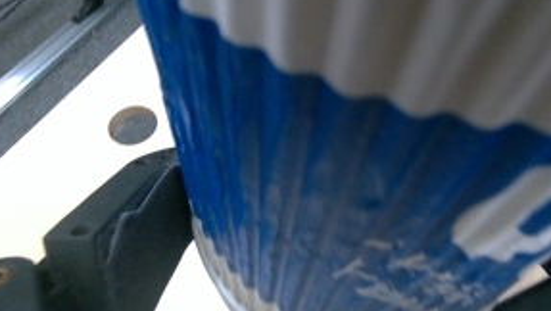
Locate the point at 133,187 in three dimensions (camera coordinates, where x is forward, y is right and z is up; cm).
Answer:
(8.0, -2.6, -0.6)

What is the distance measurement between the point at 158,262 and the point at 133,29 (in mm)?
1461

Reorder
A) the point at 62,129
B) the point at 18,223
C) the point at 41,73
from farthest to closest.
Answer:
the point at 41,73 → the point at 62,129 → the point at 18,223

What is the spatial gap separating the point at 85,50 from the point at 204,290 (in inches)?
47.71

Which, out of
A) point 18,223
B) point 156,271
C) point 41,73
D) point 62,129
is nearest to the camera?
point 156,271

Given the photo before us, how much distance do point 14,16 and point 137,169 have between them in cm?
164.8

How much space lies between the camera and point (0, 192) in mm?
419

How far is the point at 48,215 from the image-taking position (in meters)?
0.406

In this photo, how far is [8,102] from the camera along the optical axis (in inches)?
48.82

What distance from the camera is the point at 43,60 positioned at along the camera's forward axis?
132.1 centimetres

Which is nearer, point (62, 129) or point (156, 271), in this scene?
point (156, 271)

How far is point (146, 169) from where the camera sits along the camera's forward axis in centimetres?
8.6

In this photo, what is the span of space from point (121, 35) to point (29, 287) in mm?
1465

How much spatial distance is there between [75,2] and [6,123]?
50.1 cm

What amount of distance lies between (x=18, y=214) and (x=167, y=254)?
1.268 feet

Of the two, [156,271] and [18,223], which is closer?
[156,271]

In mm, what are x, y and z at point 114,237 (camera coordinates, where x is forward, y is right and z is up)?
(71, -26, -13)

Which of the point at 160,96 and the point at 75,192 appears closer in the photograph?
the point at 75,192

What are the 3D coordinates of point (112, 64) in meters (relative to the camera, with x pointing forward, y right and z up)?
(0.494, -0.186, 0.105)

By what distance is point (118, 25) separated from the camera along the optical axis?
1415 mm

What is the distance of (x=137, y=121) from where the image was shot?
0.465m

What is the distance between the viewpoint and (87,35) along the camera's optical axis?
54.71 inches

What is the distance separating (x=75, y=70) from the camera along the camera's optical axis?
132.2 centimetres
